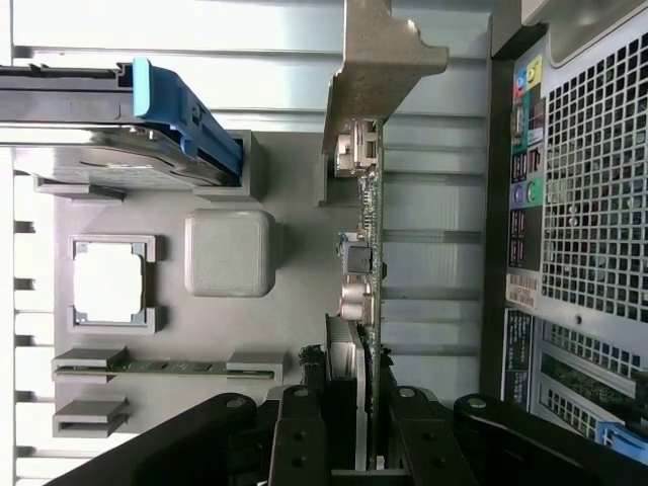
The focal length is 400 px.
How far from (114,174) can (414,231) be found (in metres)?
0.184

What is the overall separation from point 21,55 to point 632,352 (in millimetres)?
392

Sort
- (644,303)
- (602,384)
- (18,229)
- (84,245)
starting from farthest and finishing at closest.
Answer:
(18,229) → (84,245) → (602,384) → (644,303)

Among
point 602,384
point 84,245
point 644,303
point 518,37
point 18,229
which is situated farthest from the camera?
point 18,229

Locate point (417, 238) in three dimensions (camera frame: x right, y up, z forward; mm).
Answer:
(65, 7, 274)

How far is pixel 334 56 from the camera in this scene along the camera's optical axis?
27.0 cm

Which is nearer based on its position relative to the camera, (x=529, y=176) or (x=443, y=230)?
(x=529, y=176)

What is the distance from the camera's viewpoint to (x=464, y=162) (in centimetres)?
27.1

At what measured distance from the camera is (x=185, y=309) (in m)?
0.270

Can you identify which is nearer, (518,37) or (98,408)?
(518,37)

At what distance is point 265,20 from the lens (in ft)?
0.885

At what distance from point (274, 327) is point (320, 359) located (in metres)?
0.140

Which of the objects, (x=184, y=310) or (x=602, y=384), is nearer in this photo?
(x=602, y=384)

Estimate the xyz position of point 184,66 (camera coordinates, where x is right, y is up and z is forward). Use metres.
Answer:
(-0.095, 0.125, 0.272)

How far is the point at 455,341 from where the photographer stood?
0.905 feet

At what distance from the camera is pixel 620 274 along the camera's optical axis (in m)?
0.161

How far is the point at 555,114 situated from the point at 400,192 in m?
0.100

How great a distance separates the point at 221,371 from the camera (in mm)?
251

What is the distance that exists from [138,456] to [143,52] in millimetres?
276

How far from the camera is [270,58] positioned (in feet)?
0.888

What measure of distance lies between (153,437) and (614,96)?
0.681 ft

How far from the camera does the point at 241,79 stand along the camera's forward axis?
27.2 cm

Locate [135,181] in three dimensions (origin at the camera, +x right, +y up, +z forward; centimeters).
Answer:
(-10.4, 3.7, 21.9)
